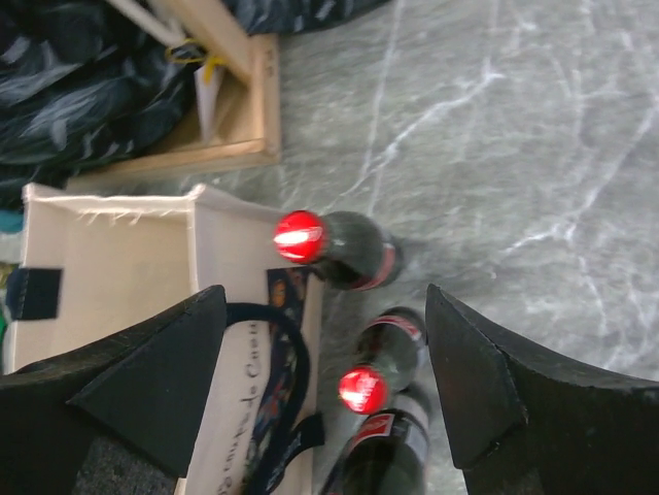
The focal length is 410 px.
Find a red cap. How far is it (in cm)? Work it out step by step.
Position in the image: (299, 232)
Opposite edges: (294, 261), (304, 210)
Size in the image = √((304 − 294)² + (261 − 210)²) = 52 px
Real size ≈ 2.6 cm
Depth = focal length × real size / size in the image = 410 × 2.6 / 52 = 20.5 cm
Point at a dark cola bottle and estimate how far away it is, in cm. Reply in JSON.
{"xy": [385, 463], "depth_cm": 27.5}
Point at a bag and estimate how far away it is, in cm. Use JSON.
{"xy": [108, 262], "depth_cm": 33.8}
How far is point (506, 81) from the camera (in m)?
0.46
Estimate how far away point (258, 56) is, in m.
0.48
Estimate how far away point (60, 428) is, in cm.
6.2
